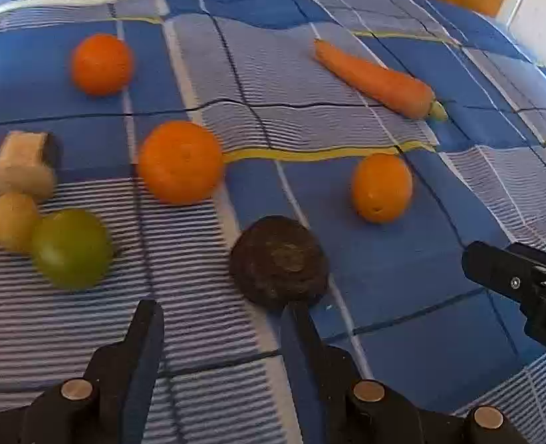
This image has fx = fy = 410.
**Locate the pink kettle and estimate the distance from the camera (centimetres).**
not found

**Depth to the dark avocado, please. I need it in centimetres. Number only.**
16.3

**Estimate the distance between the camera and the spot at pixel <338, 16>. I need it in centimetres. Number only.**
37.1

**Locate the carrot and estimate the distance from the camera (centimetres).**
<377, 78>, 28.6 cm

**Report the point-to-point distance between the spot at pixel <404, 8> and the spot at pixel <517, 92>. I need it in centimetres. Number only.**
17.1

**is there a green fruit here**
yes

